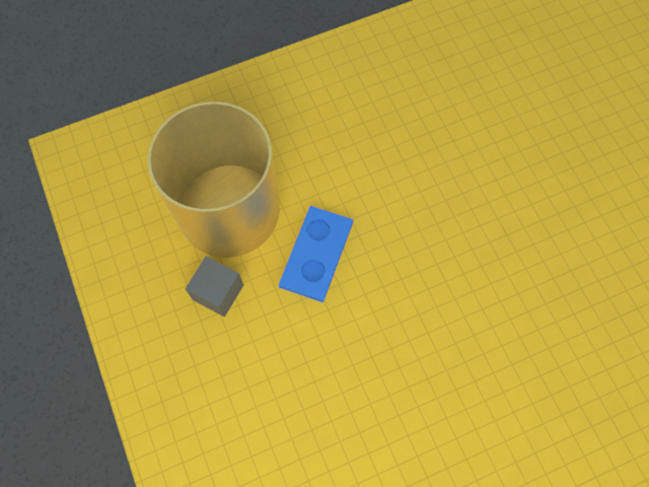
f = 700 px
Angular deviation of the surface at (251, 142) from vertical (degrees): 1
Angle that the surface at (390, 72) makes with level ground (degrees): 0
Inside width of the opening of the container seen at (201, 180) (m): 0.113
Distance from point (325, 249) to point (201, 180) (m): 0.166
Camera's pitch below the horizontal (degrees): 69
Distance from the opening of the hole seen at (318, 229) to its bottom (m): 0.006
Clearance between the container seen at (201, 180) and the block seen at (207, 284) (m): 0.013
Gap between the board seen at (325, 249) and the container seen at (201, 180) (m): 0.029
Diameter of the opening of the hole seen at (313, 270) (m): 0.025
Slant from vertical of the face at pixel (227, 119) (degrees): 0
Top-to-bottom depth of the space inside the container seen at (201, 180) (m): 0.126
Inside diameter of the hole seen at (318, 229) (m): 0.025
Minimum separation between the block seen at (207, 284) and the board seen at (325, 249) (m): 0.038
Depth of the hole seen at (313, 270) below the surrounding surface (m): 0.006
